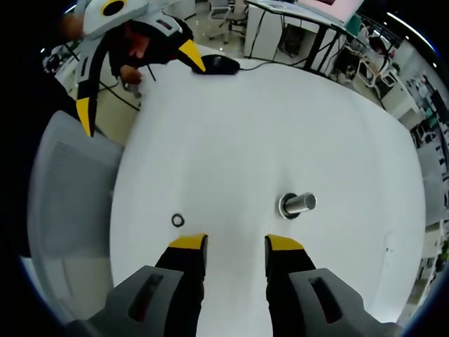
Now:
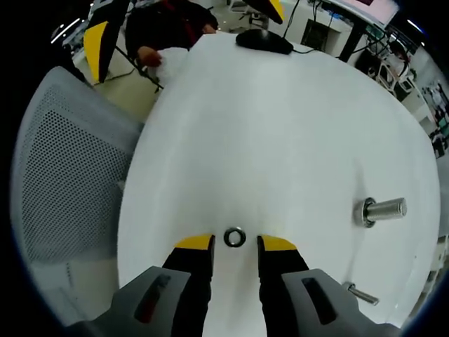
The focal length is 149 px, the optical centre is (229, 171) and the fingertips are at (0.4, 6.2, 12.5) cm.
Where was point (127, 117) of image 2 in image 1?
[111, 141]
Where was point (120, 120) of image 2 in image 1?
[105, 144]
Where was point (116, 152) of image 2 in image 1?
[105, 168]
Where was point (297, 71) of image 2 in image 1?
[247, 88]
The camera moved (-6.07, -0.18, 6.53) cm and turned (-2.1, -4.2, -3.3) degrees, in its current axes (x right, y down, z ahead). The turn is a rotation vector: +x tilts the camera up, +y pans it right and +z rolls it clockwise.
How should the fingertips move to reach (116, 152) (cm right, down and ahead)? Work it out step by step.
Same point in image 1: (105, 168)
Lens distortion: too large to triangulate
Depth by eye: about 13.9 cm
Right of the camera: about -13.5 cm
Down from the camera: about -2.3 cm
Offset = (right, down, depth) - fingertips = (-13.5, -2.3, 13.9) - (0.4, 6.2, 12.5) = (-13.9, -8.5, 1.4) cm
Is that point where the fingertips would close? no
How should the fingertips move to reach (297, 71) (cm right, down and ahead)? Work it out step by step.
Same point in image 1: (247, 88)
Lens distortion: too large to triangulate
Depth by eye: about 18.1 cm
Right of the camera: about 10.8 cm
Down from the camera: about -15.9 cm
Offset = (right, down, depth) - fingertips = (10.8, -15.9, 18.1) - (0.4, 6.2, 12.5) = (10.4, -22.1, 5.6) cm
Is that point where the fingertips would close? no
